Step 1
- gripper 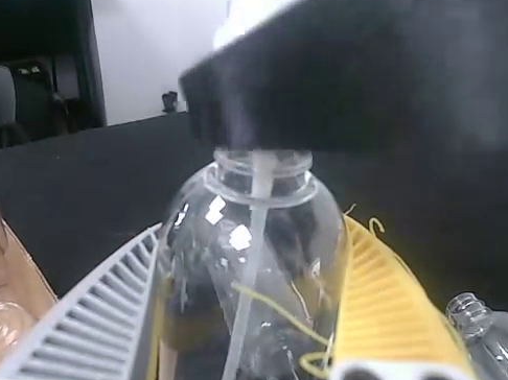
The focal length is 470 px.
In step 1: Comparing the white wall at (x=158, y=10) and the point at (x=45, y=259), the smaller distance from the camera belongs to the point at (x=45, y=259).
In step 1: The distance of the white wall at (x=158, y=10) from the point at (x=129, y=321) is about 149.7 cm.
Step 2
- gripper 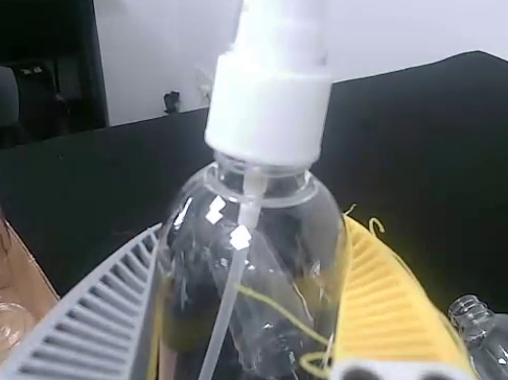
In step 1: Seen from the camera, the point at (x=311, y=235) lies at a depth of 10.3 cm.
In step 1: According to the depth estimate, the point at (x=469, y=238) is 37.8 cm from the camera.
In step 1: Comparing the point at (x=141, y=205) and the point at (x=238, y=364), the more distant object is the point at (x=141, y=205).
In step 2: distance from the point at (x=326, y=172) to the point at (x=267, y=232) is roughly 36.8 cm
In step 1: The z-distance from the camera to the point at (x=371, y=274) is 10.5 cm.
